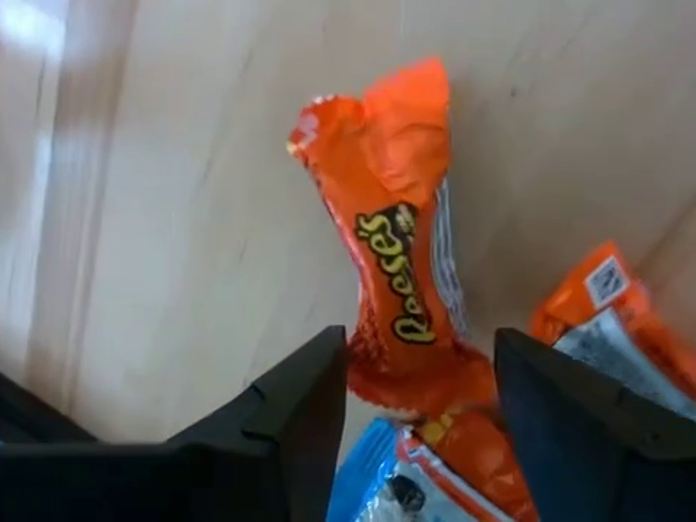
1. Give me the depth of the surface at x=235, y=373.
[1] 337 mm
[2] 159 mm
2
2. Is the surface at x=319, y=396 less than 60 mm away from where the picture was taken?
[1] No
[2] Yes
1
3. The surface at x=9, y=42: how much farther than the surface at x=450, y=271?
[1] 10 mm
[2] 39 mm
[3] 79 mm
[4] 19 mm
2
